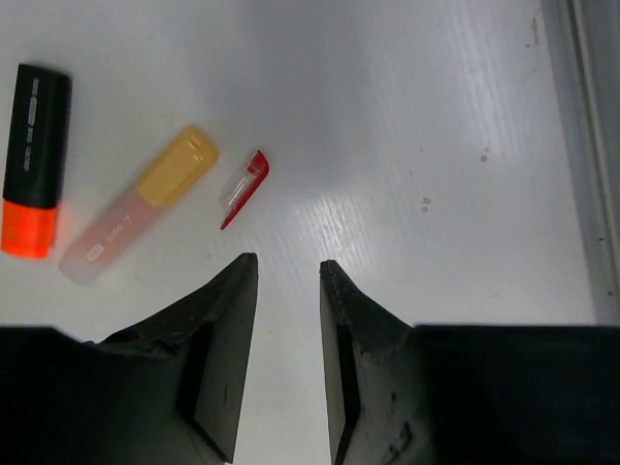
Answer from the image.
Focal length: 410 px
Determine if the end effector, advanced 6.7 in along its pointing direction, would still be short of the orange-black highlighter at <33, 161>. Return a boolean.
False
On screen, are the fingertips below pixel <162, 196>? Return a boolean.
True.
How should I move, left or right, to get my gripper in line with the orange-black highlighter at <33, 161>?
Left.
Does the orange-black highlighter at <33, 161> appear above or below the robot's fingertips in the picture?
Above.
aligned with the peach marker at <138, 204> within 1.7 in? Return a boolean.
False
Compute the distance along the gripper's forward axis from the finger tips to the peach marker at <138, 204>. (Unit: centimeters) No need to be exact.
6 cm.
